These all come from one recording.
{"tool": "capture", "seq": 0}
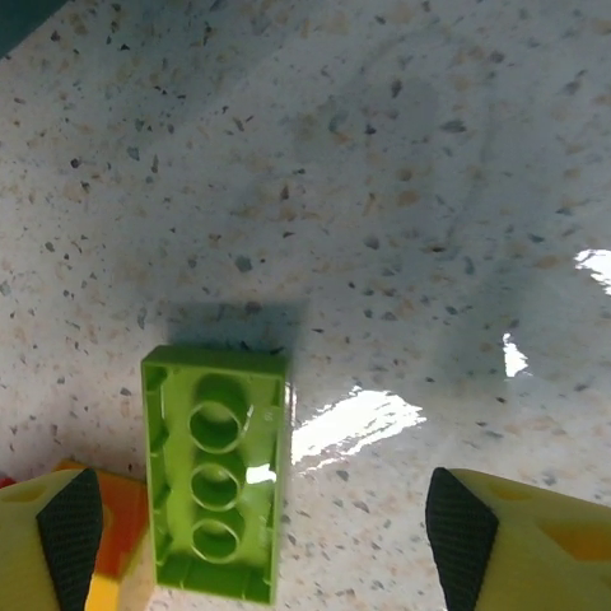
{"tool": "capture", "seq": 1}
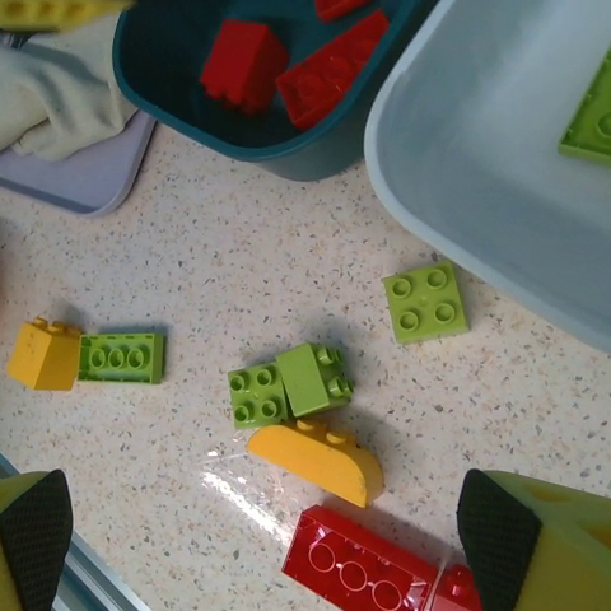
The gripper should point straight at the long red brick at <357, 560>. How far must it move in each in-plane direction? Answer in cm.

right by 4.4 cm / down by 12.8 cm

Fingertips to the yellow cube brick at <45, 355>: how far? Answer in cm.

26.8 cm

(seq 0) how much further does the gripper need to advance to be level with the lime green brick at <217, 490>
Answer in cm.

1.9 cm

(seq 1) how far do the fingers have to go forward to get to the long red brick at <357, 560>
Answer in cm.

8.3 cm

